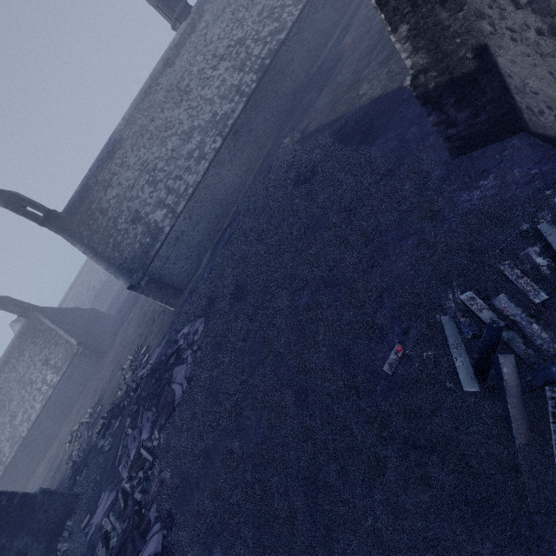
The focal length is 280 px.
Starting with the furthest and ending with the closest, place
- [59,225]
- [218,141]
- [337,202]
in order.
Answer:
[59,225], [218,141], [337,202]

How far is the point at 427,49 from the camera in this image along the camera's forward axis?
491 cm

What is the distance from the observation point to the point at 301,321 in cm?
814

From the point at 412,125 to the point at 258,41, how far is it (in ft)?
57.9

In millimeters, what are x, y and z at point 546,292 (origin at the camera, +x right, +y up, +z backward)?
(3842, -205, -3973)

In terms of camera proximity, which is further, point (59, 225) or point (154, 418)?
point (59, 225)

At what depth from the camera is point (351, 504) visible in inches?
172

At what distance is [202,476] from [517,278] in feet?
30.2

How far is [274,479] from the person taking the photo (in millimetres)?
5809

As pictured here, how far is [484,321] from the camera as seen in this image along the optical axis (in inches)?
163

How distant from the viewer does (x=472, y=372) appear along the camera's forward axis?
157 inches

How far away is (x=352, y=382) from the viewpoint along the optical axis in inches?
219

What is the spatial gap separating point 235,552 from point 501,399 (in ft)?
19.1

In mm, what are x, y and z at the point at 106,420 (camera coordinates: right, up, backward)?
(-10569, -8750, -17125)

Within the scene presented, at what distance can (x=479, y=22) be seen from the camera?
14.1 feet

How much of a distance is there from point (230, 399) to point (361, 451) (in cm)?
484

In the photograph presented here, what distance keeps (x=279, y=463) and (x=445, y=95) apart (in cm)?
815

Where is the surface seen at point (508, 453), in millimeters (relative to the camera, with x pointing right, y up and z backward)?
(2841, -2167, -3424)

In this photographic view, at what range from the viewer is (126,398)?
17.2 m

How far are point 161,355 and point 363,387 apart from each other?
12829mm

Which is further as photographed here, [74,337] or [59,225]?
[74,337]

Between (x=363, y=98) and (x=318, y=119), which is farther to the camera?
(x=318, y=119)

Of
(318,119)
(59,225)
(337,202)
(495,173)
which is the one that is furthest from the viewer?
(59,225)
